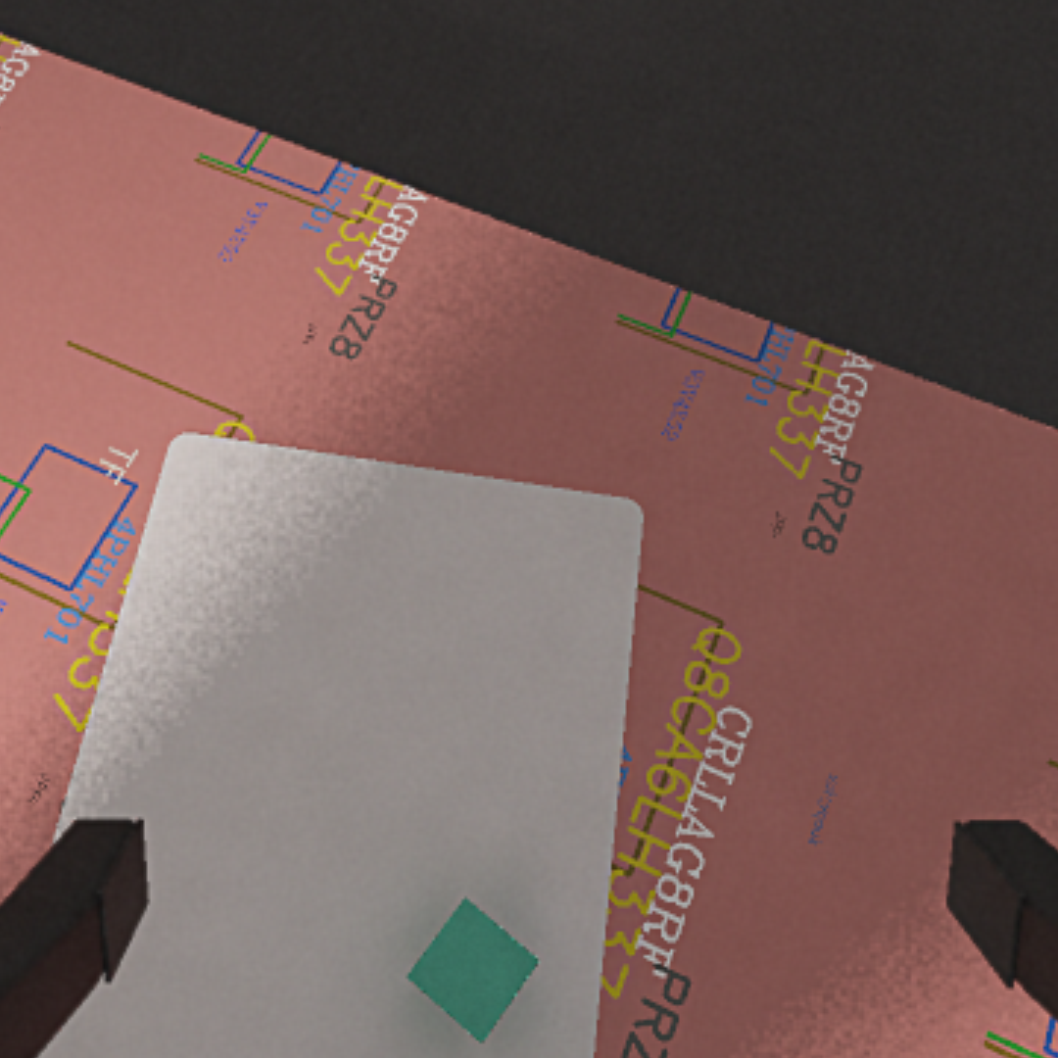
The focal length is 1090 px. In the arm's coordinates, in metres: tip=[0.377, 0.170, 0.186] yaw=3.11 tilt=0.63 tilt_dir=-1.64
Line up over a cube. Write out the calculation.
Cube: pixel (474, 971)
Spot straight below the gripper: (470, 932)
Gap right in the image ≈ 0.001 m
Gap up in the image ≈ -0.012 m
Image right, in the arm's axes = (cos(yaw), sin(yaw)) = (cos(3.11), sin(3.11)) = (-1.000, 0.032)
Image up, in the arm's axes = (-sin(yaw), cos(yaw)) = (-0.032, -1.000)
Move = gap right × image right + gap up × image up = 0.001 × (-1.000, 0.032) + (-0.012) × (-0.032, -1.000) = (-0.001, 0.012) m
Goal = tip + move = (0.377, 0.170) + (-0.001, 0.012) = (0.376, 0.182) m
Length of the move = √((-0.001)² + 0.012²) = 0.012 m
Lined up already (within 0.02 m)? 0.012 < 0.02, so yes
